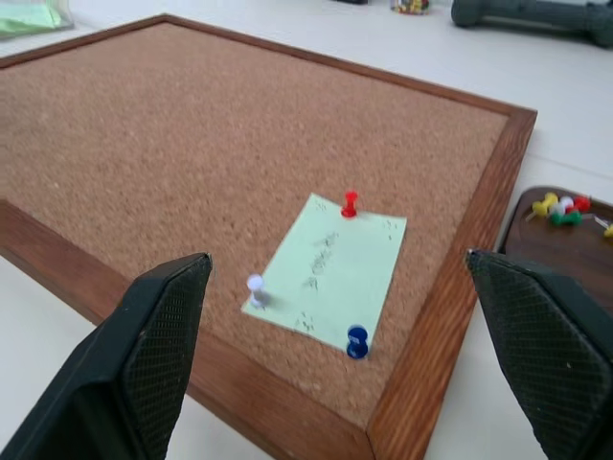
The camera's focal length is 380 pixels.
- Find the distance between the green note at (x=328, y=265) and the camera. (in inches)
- Roughly 6.4 inches.
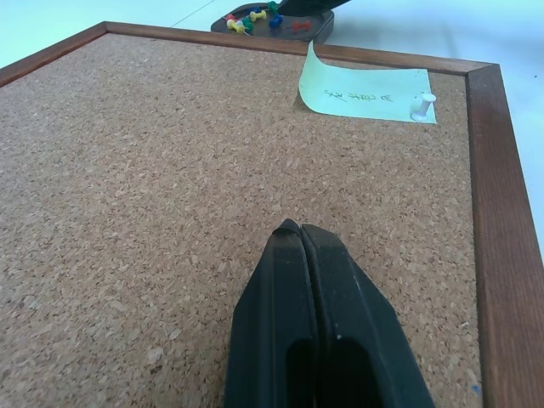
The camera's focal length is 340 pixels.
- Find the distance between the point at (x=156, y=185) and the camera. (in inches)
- Roughly 5.2 inches.
